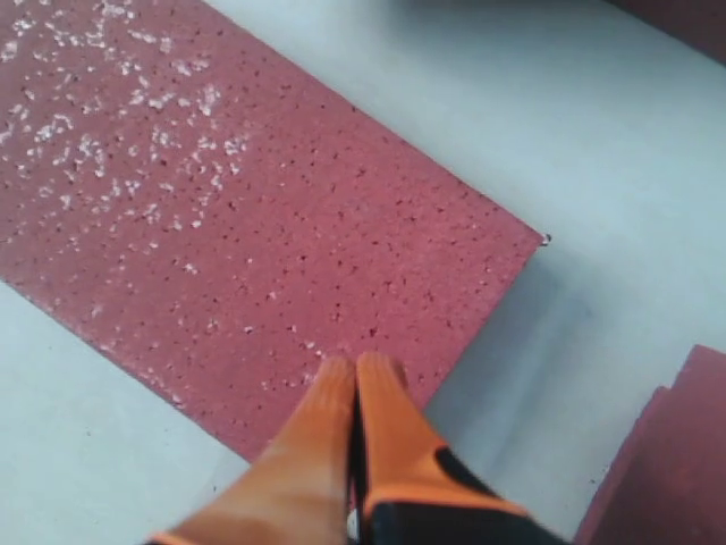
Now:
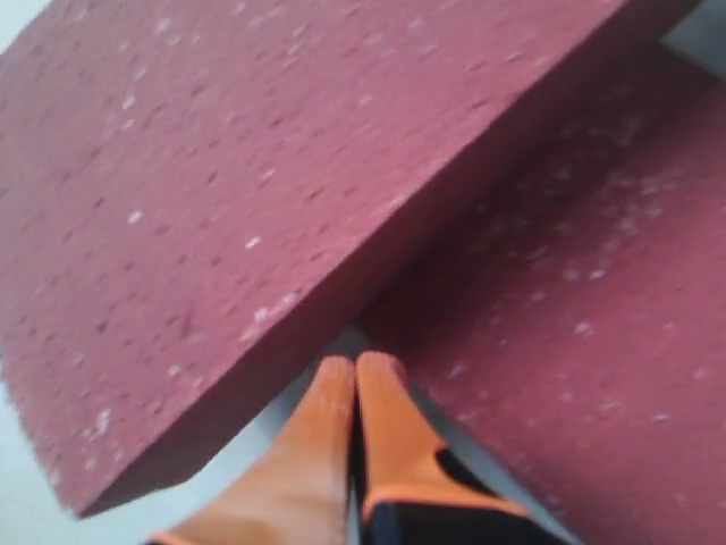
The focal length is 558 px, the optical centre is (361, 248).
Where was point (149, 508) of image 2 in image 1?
out of view
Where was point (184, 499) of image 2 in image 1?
out of view
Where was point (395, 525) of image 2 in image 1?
on the gripper
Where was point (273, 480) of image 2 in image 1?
on the gripper
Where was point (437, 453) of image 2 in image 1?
on the gripper
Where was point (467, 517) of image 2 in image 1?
on the gripper
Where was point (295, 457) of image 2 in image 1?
on the gripper
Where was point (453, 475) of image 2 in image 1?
on the gripper
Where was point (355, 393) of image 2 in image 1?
on the gripper
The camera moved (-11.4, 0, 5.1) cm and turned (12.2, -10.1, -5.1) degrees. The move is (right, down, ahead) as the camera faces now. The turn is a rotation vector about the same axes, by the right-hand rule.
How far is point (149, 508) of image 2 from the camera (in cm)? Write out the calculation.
Match in image 1: out of view, so can't triangulate
Depth by eye ≈ 22.7 cm
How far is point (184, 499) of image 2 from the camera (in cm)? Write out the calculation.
Match in image 1: out of view, so can't triangulate
Depth by eye ≈ 22.4 cm
